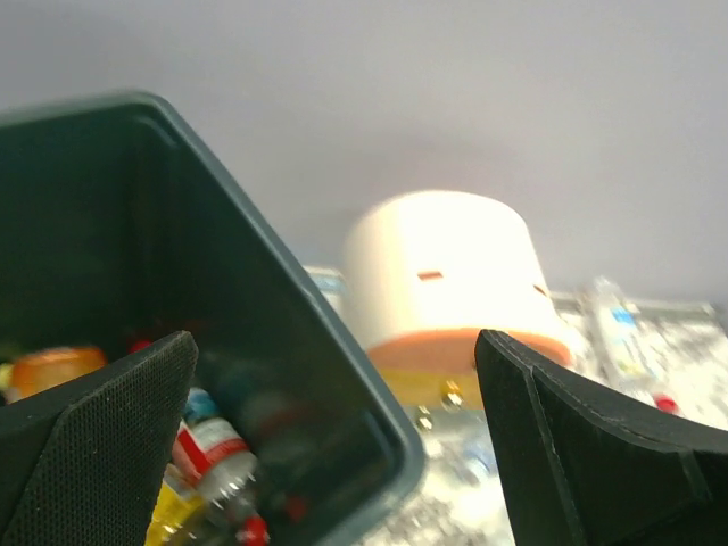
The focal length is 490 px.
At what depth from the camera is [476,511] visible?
585 millimetres

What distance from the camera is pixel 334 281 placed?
71.8 centimetres

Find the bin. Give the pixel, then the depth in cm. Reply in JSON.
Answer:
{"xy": [247, 262], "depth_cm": 32.1}

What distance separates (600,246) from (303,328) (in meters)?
0.59

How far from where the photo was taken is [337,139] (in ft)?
1.74

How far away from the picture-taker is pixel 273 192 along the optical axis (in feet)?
1.93

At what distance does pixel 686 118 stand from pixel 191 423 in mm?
614

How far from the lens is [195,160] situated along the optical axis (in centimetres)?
32.7

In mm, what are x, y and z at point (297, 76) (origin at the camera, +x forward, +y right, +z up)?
(468, -63, 186)

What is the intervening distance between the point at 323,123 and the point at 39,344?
349mm

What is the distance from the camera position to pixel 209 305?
0.40 m

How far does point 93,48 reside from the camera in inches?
16.93

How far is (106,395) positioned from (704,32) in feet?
1.88

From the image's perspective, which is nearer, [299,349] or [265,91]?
[299,349]

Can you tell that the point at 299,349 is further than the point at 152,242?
No

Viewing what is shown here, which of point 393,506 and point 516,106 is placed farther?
point 516,106

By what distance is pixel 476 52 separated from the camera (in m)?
0.46

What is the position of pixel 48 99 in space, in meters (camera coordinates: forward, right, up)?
(0.466, -0.303, 0.166)
